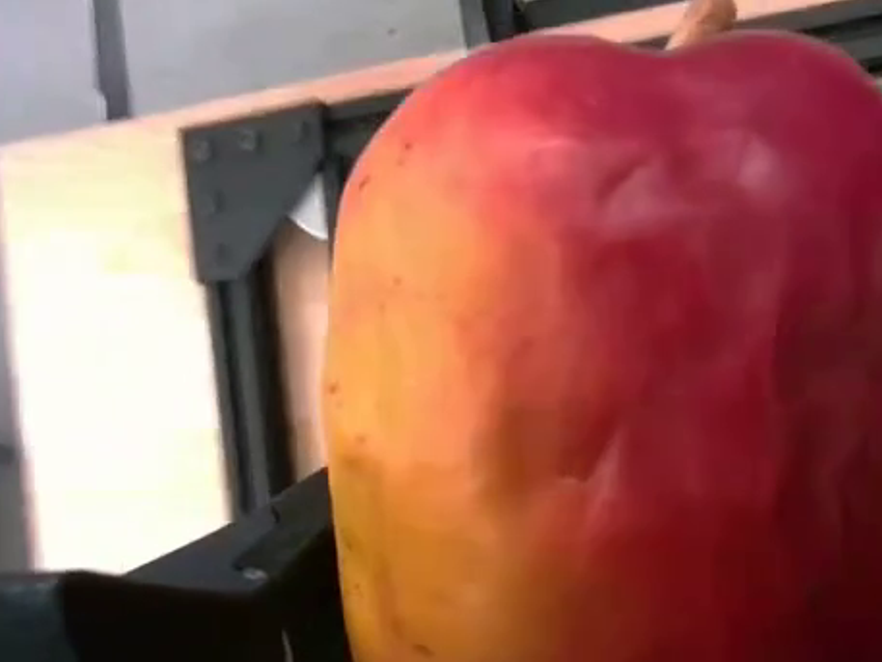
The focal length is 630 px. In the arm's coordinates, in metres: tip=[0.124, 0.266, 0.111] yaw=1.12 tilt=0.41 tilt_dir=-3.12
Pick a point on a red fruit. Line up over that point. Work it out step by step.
Red fruit: at (655, 363)
Going straight down, the gripper lands at: (591, 457)
Offset right in the image ≈ 0.012 m
Offset up in the image ≈ 0.017 m
Image right, in the arm's axes = (cos(yaw), sin(yaw)) = (cos(1.12), sin(1.12)) = (0.436, 0.900)
Image up, in the arm's axes = (-sin(yaw), cos(yaw)) = (-0.900, 0.436)
Move = offset right · image right + offset up · image up = 0.012 · (0.436, 0.900) + 0.017 · (-0.900, 0.436) = (-0.010, 0.018) m
Target = tip + move = (0.124, 0.266) + (-0.010, 0.018) = (0.114, 0.284) m
Distance to move = √((-0.010)² + 0.018²) = 0.021 m
Lined up already (within 0.02 m)? 0.021 ≥ 0.02, so no
